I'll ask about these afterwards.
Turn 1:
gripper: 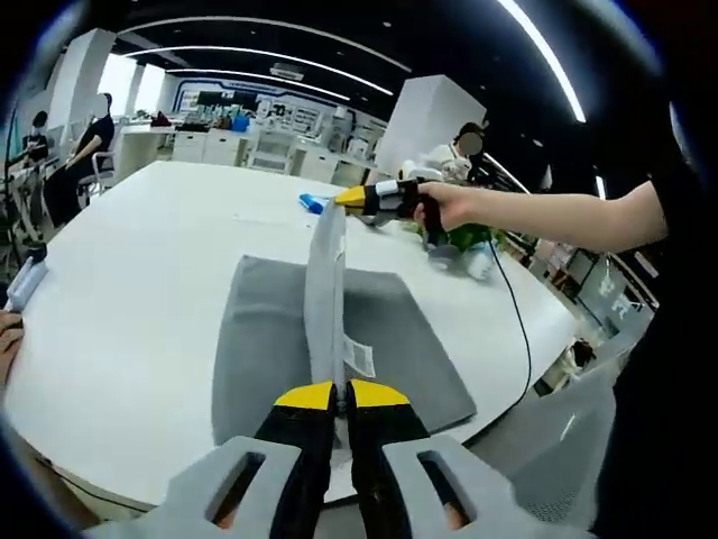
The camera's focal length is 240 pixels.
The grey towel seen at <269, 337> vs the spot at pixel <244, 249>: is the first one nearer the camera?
yes
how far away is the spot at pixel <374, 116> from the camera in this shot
192.4 inches
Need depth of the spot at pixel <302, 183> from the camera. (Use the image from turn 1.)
40.0 inches
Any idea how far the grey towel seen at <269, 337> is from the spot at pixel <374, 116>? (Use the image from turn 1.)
239.6 inches
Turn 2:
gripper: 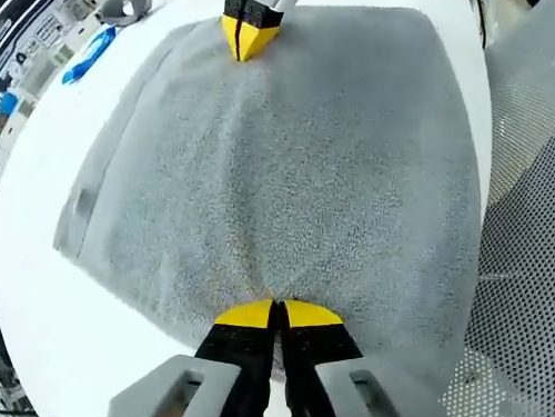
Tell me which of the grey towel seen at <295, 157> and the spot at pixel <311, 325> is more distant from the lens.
the grey towel seen at <295, 157>
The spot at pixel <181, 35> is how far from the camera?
9.8 inches
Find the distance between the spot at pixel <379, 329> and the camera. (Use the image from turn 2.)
4.0 inches
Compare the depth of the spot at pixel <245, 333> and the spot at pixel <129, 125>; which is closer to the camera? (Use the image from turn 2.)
the spot at pixel <245, 333>
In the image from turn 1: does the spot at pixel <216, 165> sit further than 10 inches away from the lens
yes
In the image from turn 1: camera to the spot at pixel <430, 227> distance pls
14.1 inches
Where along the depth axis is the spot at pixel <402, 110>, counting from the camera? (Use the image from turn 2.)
5.4 inches
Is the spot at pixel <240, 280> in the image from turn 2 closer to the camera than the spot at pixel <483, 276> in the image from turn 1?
yes
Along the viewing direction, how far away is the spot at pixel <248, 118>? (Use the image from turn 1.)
105.9 inches
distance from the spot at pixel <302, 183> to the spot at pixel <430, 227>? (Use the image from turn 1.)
32.1 inches
